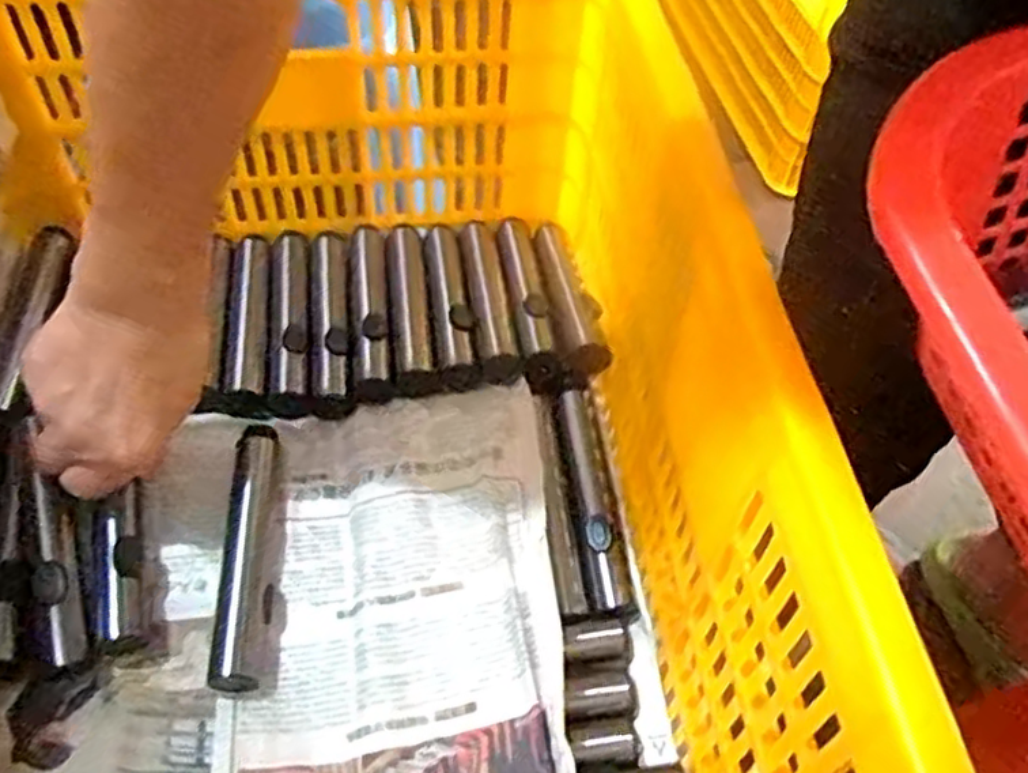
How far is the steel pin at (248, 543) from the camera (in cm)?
49.3
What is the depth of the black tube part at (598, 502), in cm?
53.2
